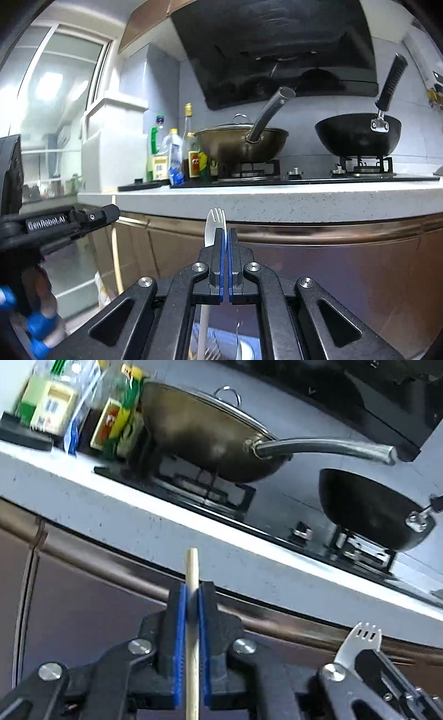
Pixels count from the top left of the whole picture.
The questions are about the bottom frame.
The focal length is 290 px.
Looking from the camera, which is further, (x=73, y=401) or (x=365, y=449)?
(x=73, y=401)

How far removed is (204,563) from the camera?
254 millimetres

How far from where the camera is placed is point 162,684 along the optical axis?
7.1cm

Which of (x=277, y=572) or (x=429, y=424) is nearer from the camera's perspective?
(x=277, y=572)

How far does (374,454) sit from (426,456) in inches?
34.19

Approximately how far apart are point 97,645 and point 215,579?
0.146 metres

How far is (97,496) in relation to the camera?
23.0 cm

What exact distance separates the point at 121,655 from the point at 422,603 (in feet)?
1.568

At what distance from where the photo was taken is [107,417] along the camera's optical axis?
1.699 feet

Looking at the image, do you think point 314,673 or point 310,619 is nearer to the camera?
point 314,673

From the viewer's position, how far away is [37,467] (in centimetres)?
21.8

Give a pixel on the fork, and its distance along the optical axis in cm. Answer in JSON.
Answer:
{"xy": [362, 637], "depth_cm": 15.9}

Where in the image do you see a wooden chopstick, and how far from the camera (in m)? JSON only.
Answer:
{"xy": [192, 568], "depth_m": 0.136}

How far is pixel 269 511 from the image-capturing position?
0.846m

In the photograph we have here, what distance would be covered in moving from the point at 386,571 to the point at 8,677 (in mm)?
791

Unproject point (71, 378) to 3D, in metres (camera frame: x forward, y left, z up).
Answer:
(0.392, 0.253, 0.274)

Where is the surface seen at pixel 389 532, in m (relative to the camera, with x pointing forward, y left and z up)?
(0.519, -0.340, 0.007)

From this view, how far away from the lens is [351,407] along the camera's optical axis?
2.399 ft

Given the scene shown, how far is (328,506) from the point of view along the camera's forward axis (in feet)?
1.988
